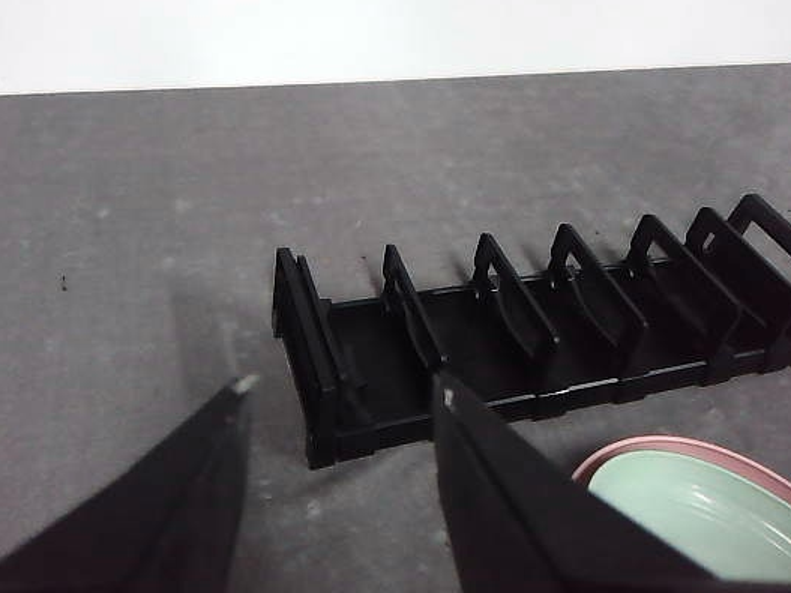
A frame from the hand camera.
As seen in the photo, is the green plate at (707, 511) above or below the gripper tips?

below

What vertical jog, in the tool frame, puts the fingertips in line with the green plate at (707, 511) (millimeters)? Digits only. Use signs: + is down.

240

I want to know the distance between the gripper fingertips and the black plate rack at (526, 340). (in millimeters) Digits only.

372

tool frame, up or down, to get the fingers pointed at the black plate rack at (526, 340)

down

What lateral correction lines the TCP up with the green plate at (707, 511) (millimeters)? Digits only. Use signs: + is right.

226

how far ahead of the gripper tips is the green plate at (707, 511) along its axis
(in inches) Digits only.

9.2

